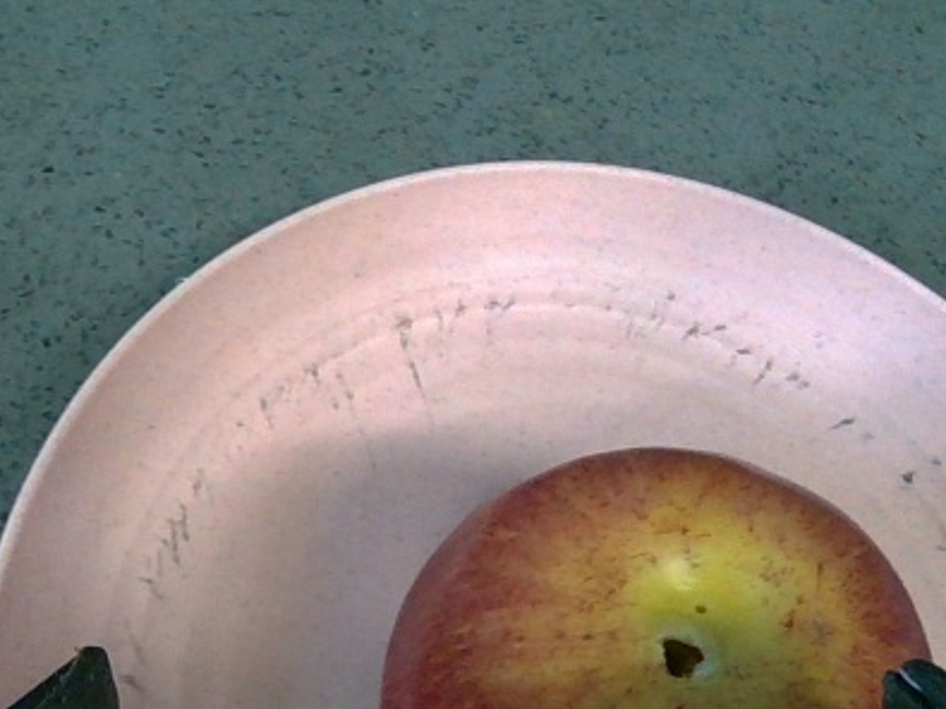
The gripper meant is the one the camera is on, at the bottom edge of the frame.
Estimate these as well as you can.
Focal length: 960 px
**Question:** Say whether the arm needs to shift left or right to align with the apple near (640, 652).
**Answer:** right

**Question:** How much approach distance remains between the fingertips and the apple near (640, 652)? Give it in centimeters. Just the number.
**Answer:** 1.2

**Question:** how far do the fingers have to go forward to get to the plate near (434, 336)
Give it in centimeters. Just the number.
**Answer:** 12.5

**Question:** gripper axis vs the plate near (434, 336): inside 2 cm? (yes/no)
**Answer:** yes

